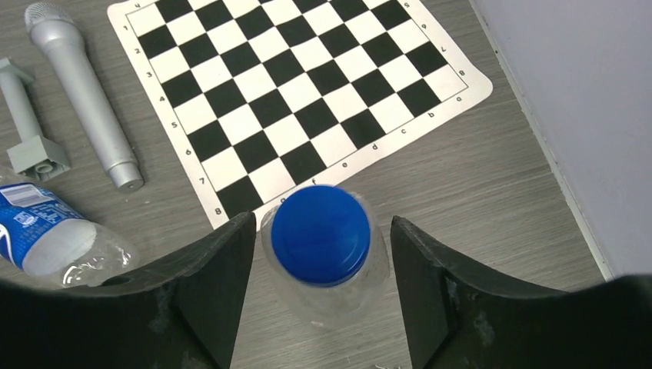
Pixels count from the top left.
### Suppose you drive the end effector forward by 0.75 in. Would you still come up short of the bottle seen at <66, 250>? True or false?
true

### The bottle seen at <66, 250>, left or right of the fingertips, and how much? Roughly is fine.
21 cm to the left

